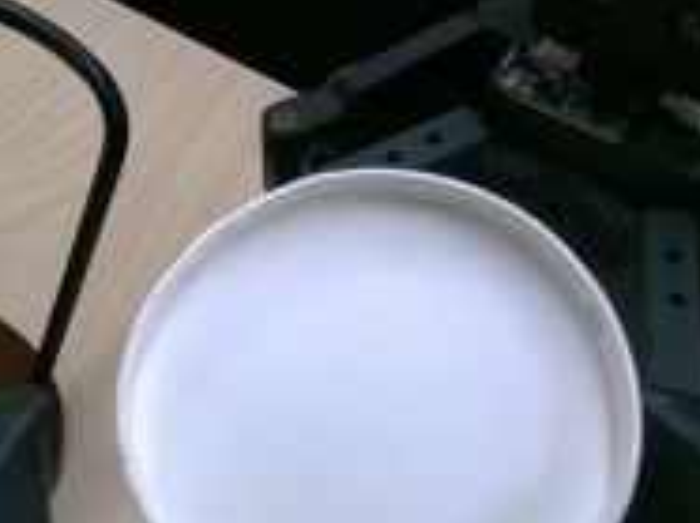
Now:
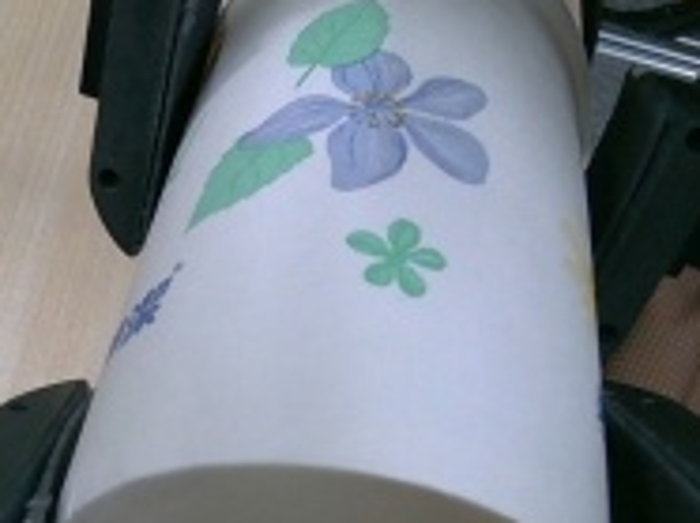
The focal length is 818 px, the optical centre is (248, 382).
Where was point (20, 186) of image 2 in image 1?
hidden
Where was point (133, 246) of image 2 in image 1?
out of view
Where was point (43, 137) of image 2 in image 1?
hidden
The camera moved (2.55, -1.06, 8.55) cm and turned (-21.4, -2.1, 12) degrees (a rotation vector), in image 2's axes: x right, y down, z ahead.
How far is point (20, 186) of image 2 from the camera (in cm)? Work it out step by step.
In image 1: hidden, so can't triangulate
Depth by eye ≈ 19.0 cm
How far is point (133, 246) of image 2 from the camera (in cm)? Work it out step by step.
In image 1: out of view, so can't triangulate
Depth by eye ≈ 11.2 cm
